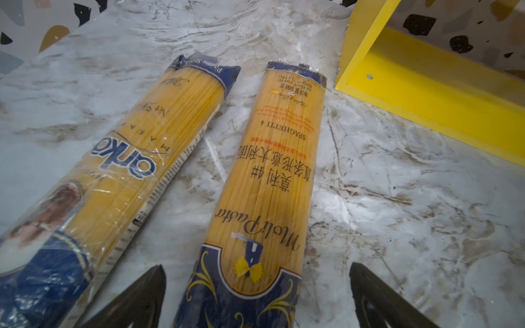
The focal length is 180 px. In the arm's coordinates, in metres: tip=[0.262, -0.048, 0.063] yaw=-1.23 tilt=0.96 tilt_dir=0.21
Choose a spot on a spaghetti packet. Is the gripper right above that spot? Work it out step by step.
Spaghetti packet: pixel (241, 290)
Going straight down, the gripper lands at: (249, 278)
Gap right in the image ~ -0.005 m
Gap up in the image ~ -0.007 m
Image right, in the arm's axes = (cos(yaw), sin(yaw)) = (cos(-1.23), sin(-1.23)) = (0.334, -0.942)
Image up, in the arm's axes = (-sin(yaw), cos(yaw)) = (0.942, 0.334)
Move = gap right * image right + gap up * image up = -0.005 * (0.334, -0.942) + (-0.007) * (0.942, 0.334) = (-0.008, 0.002) m
New position = tip + move = (0.262, -0.048) + (-0.008, 0.002) = (0.254, -0.046) m
Length of the move = sqrt((-0.008)**2 + 0.002**2) = 0.008 m
Lined up (within 0.02 m)? 0.008 < 0.02, so yes
